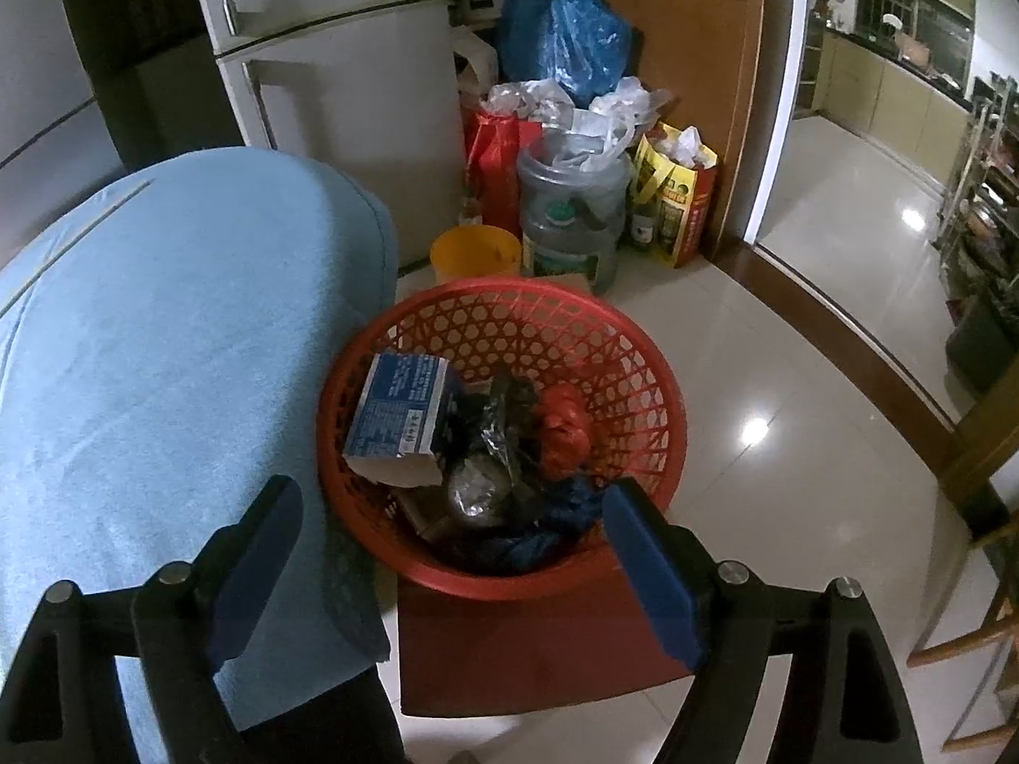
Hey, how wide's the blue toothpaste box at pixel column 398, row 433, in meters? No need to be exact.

0.06

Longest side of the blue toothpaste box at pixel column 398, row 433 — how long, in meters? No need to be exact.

0.10

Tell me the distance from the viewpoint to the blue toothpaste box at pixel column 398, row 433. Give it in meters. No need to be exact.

0.28

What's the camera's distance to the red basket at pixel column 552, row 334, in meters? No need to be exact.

0.37

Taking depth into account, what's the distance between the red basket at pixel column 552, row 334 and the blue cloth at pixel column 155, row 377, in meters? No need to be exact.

0.31

